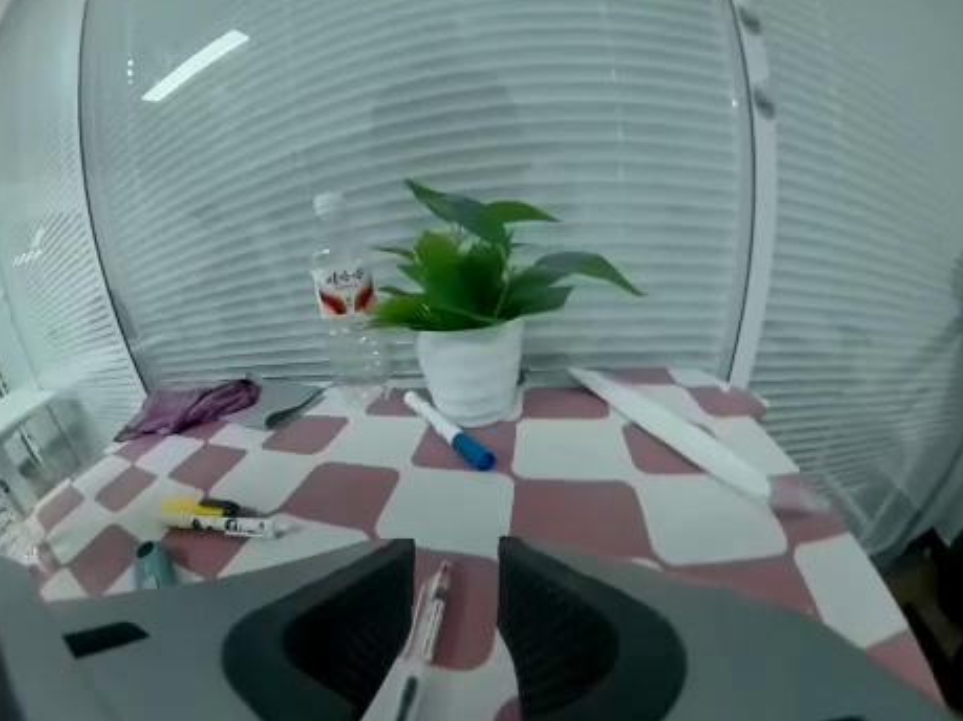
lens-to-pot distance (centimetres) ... 25.8
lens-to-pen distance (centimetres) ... 12.5
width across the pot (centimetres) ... 8.1
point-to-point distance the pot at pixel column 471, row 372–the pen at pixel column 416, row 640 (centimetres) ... 18.9
